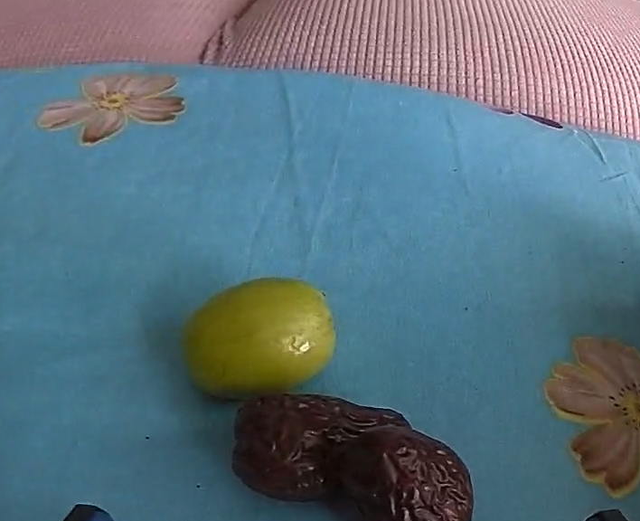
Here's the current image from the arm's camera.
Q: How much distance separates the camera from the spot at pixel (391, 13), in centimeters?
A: 43.2 cm
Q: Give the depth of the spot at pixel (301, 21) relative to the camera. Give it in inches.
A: 16.8 in
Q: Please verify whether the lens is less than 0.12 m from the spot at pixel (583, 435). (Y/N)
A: N
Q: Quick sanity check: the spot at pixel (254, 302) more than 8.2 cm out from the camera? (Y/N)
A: Y
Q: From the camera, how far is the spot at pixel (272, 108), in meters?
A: 0.304 m
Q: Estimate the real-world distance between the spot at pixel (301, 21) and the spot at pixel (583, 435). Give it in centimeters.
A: 37.5 cm
